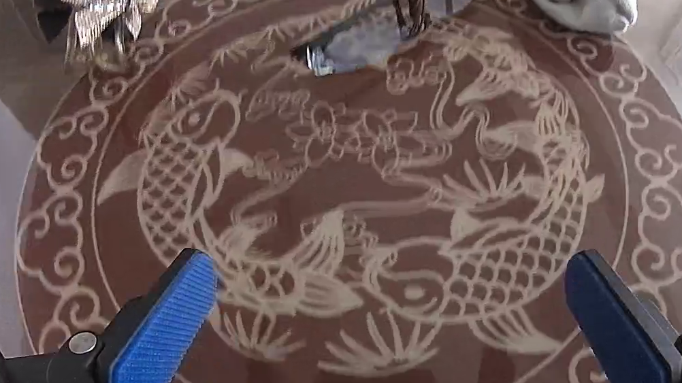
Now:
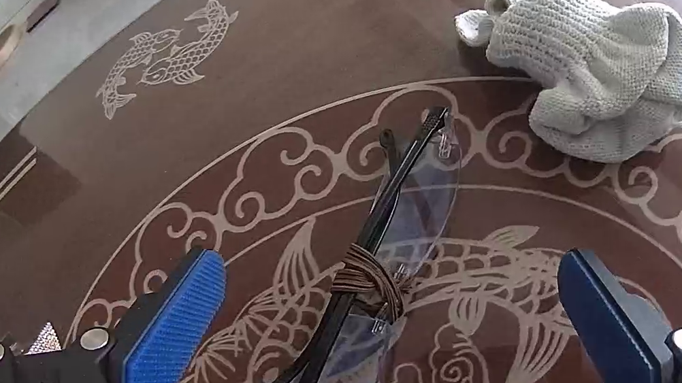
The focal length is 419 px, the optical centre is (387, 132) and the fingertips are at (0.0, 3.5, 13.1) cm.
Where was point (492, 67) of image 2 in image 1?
out of view
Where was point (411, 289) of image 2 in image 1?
[427, 30]
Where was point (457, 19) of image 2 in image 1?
out of view
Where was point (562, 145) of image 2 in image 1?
[543, 3]
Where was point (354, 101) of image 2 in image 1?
out of view
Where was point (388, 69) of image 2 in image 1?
out of view
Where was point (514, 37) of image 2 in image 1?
out of view
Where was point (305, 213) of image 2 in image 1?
out of view
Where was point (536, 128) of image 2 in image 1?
out of view
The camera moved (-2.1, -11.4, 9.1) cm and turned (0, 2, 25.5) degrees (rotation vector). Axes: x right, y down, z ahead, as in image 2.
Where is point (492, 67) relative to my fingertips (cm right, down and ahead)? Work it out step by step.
Same point in image 1: out of view, so can't triangulate
Depth by eye ≈ 18.6 cm
Right of the camera ≈ 4.8 cm
Down from the camera ≈ -3.0 cm
From the fingertips = (right, down, depth) - fingertips = (4.8, -3.0, 18.6) - (0.0, 3.5, 13.1) = (4.8, -6.5, 5.5) cm
Is that point where the fingertips would close? no
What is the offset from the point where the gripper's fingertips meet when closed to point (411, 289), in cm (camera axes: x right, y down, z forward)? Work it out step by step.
Same point in image 1: (427, 30)
Lens distortion: small
Corrected for the turn = (427, 30) rotated by (0, -2, -25.5) degrees = (365, 26)
Shift in y = 26 - 289 = -263 px
Pixels from centre = 26 - 132 = -106 px
Depth = (focal length × move down - pixels from centre × move ahead) / shift = (419 × (-11.4) - (-106) × 9.1) / (-263) = (-4776.6 - (-964.6)) / (-263) = -3812 / (-263) = 14.5 cm
Right of the camera ≈ 0.9 cm
Down from the camera ≈ 5.7 cm
From the fingertips = (right, down, depth) - fingertips = (0.9, 5.7, 14.5) - (0.0, 3.5, 13.1) = (0.9, 2.2, 1.4) cm
Is that point where the fingertips would close? no
